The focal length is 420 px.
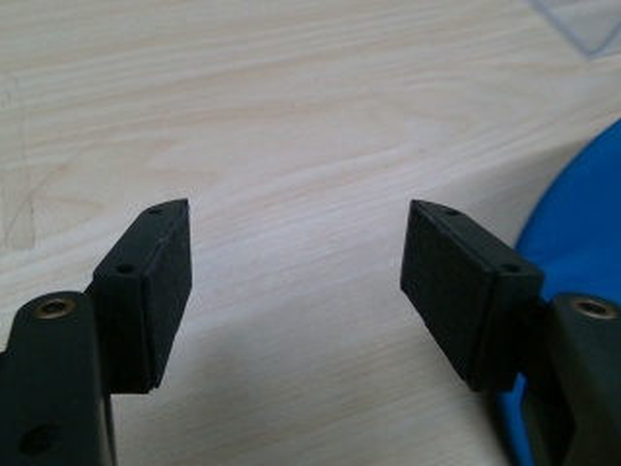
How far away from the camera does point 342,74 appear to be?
0.184 m

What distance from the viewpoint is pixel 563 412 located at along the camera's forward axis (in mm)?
70

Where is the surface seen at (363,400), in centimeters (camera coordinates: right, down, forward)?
(1.5, 4.7, 11.9)

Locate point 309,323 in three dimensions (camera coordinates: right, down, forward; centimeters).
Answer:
(-0.1, 2.7, 12.8)

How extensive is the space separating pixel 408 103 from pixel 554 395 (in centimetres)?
13.4

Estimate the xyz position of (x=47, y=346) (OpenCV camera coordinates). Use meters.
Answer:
(-0.038, 0.017, 0.058)

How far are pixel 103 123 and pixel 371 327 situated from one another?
126 mm

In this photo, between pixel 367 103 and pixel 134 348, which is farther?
pixel 367 103

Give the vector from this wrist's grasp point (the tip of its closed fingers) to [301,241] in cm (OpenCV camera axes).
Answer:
(0.2, 0.7, 3.4)

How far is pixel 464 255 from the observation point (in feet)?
0.277

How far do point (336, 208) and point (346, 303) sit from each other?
35 millimetres

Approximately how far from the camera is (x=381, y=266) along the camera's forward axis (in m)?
0.140

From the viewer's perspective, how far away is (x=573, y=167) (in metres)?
0.110

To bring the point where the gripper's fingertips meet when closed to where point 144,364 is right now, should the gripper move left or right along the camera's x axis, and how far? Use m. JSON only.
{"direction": "left", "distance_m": 0.025}

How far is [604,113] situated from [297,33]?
13.6 cm

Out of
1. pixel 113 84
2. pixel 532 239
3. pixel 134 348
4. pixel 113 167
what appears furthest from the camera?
pixel 113 84

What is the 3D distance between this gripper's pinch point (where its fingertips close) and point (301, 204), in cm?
4.2

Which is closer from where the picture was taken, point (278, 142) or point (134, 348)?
point (134, 348)

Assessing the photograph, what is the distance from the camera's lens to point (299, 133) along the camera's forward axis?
16.5cm

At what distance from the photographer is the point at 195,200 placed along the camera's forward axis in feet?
0.476

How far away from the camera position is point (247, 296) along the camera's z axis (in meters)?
0.130

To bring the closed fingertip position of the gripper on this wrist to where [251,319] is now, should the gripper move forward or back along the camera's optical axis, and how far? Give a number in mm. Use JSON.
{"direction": "forward", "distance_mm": 19}

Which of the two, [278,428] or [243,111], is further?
[243,111]

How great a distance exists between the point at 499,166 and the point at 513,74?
0.056m

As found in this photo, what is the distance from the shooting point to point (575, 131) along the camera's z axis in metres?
0.180

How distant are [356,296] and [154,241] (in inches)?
2.83

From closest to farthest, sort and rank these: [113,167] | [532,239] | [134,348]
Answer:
[134,348] → [532,239] → [113,167]
